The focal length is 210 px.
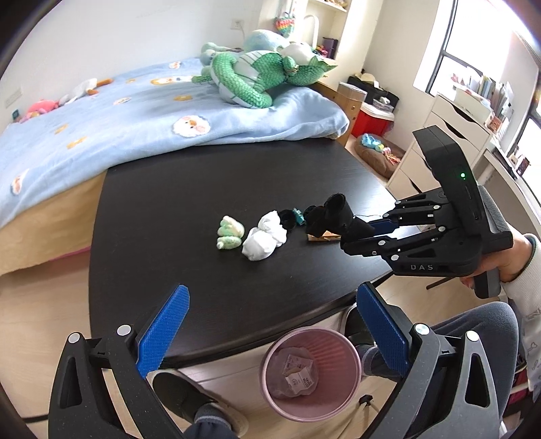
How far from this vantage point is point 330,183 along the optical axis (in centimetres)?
40.0

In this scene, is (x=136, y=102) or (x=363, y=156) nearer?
(x=136, y=102)

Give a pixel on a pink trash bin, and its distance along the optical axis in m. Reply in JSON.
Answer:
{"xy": [309, 371], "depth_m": 0.462}

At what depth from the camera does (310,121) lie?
1.598ft

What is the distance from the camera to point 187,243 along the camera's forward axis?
0.874 ft

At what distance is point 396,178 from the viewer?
3.365ft

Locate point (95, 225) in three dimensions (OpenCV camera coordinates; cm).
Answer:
(-29.2, -0.6, 25.2)

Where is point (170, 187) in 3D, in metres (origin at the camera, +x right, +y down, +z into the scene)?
(-0.176, -0.072, 0.327)

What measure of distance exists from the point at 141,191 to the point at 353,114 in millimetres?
565

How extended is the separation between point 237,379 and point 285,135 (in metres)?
0.651

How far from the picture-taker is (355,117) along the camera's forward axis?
0.514 m

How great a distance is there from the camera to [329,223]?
0.666 ft

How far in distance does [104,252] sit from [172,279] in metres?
0.123

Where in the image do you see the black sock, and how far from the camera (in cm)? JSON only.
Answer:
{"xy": [328, 213], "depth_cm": 19.9}

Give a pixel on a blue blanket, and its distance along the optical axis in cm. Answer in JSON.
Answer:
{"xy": [118, 115], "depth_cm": 45.2}

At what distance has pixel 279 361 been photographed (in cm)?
47.2

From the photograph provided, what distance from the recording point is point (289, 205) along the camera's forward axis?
34.2 cm

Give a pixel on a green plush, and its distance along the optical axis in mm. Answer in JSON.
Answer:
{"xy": [257, 74], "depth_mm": 443}

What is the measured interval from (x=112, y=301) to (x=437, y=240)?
0.359 meters

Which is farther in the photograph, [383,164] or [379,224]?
[383,164]

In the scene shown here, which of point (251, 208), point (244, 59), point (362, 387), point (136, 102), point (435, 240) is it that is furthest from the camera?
point (136, 102)
